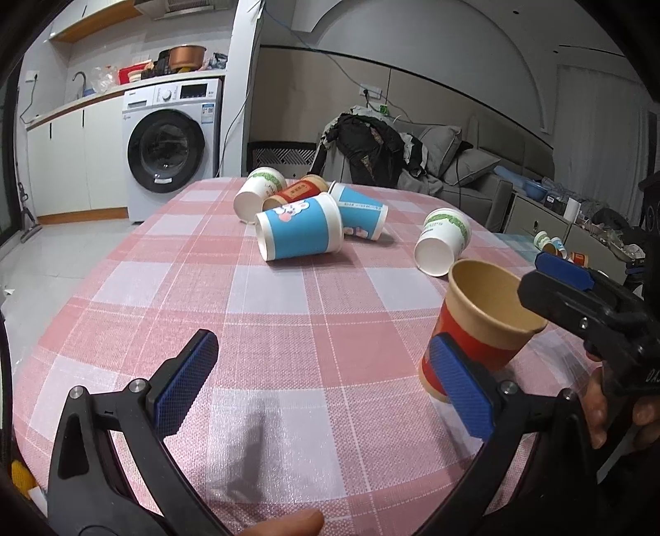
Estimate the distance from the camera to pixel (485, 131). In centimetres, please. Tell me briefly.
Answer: 198.2 cm from the camera.
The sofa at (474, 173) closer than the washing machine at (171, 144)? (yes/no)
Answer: No.
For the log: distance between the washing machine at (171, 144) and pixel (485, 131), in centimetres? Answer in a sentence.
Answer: I get 276.6 cm.
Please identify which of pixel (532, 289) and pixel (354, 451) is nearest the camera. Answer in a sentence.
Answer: Pretty sure it's pixel (532, 289).
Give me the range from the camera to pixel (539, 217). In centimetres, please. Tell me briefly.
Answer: About 107.7 cm.
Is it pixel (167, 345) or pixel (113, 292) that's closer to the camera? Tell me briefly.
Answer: Pixel (167, 345), by the look of it.
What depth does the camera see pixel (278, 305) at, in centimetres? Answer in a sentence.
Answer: The depth is 22.1 cm.
